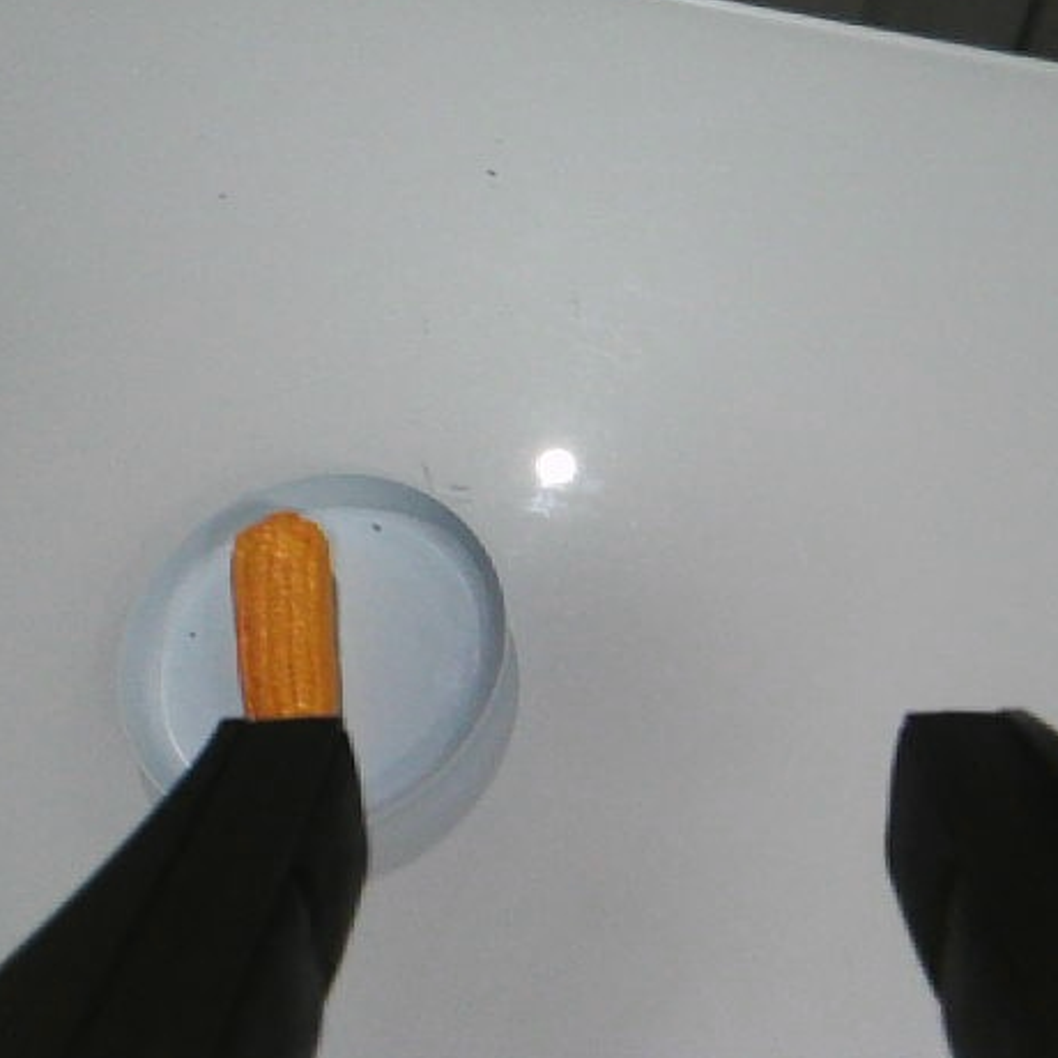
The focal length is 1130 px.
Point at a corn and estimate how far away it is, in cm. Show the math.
Location: (279, 557)
Endpoints: (234, 621), (335, 611)
Size in the image = √((335 - 234)² + (621 - 611)²) = 101 px
True size ≈ 4.5 cm
Distance from the camera = focal length · true size / size in the image = 1130 · 4.5 / 101 = 50.3 cm
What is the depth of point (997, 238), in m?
0.65
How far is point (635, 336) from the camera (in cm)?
63.0
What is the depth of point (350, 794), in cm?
11.0
